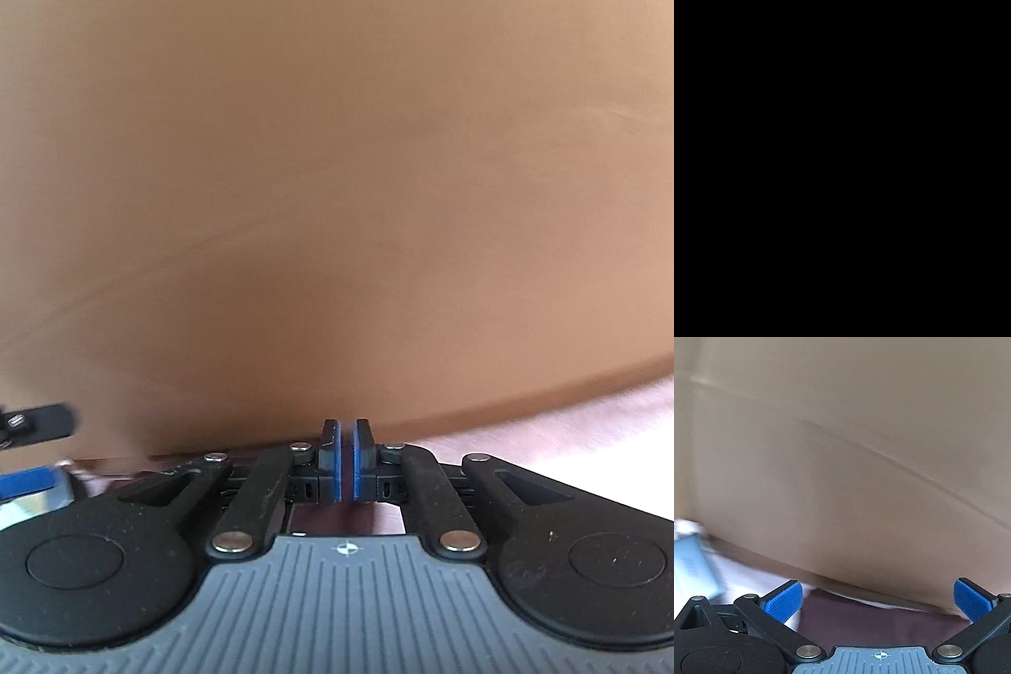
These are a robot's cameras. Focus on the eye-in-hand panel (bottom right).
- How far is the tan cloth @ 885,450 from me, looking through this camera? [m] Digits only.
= 0.182
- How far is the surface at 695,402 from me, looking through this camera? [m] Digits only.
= 0.175
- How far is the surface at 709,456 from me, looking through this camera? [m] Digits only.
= 0.205
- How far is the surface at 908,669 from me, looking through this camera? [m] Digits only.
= 0.050
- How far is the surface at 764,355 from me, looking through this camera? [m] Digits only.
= 0.152
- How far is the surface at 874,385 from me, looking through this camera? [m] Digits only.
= 0.156
